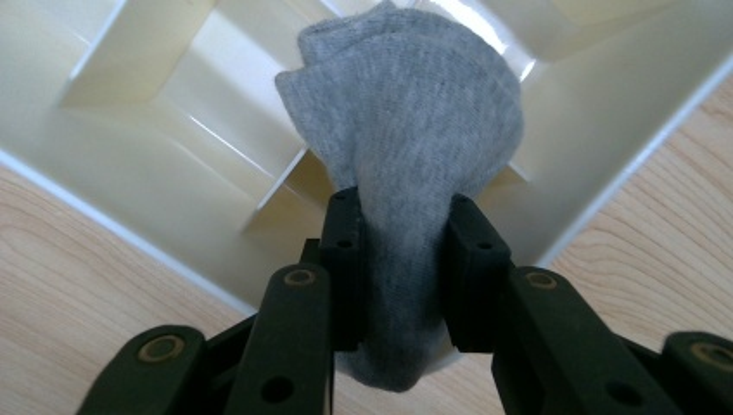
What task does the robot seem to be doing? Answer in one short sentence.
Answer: It seems to be putting a folded piece of fabric into a divided tray or lifting it out.
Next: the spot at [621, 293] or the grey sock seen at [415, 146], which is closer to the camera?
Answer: grey sock seen at [415, 146]
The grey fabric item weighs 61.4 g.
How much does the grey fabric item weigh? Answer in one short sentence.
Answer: The grey fabric item weighs 61.4 g.
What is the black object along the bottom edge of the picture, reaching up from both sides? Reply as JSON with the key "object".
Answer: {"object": "gripper"}
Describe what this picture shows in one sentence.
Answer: A black two-fingered gripper holds a folded grey sock-like cloth over a cream plastic tray with compartments, which sits on a light wood-grain surface.
